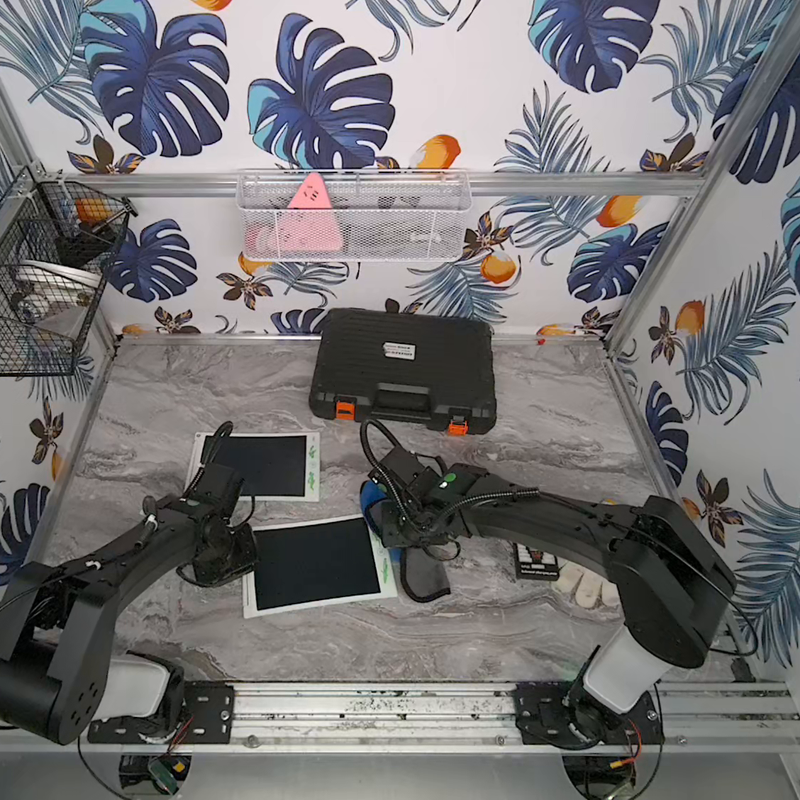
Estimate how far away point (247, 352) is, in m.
1.224
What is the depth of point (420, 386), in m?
1.061
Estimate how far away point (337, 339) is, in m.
1.148
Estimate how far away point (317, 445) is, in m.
1.055
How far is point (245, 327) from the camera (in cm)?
127.6
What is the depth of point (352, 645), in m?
0.826
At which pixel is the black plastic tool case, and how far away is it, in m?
(388, 366), 1.109 m
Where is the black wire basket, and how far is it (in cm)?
(27, 300), 84.8 cm
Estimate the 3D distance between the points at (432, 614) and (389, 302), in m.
0.673
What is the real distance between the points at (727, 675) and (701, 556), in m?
0.491
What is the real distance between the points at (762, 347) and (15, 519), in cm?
126.7
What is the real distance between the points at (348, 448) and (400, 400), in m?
0.143
